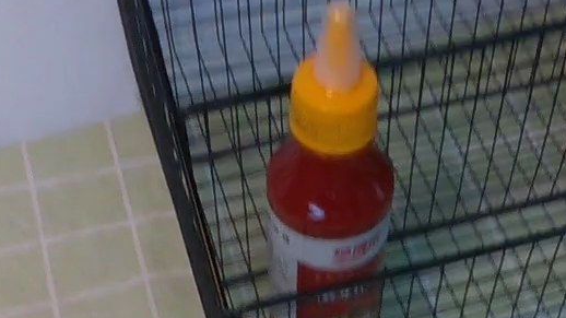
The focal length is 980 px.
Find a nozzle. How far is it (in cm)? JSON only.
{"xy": [339, 60], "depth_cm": 33.5}
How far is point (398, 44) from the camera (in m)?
0.614
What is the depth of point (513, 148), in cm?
59.0
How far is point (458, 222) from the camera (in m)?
0.546
